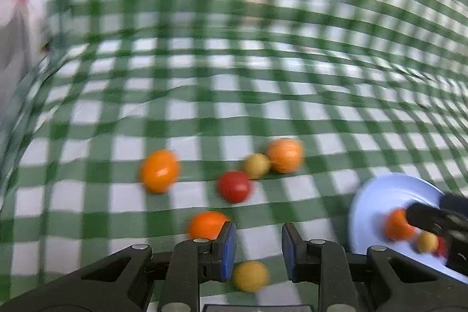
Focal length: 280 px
Q1. To end up at the pale blue plate at pixel (388, 192), does the yellowish fruit at pixel (250, 275) have to move farther from the camera or closer to it?
A1. farther

Q2. quick one: in the image, would the yellowish fruit at pixel (250, 275) go down or up to get to the pale blue plate at pixel (388, 192)?
A2. up

Q3. To end up at the yellowish fruit at pixel (250, 275), should the pale blue plate at pixel (388, 192) be nudged left or right?
A3. left

Q4. in this photo, which way does the pale blue plate at pixel (388, 192) have to slide to end up at the tomato at pixel (233, 183): right or left?
A4. left

Q5. To bring the yellowish fruit at pixel (250, 275) over to the tomato at pixel (233, 183), does the robot need to move it down or up in the image?
A5. up

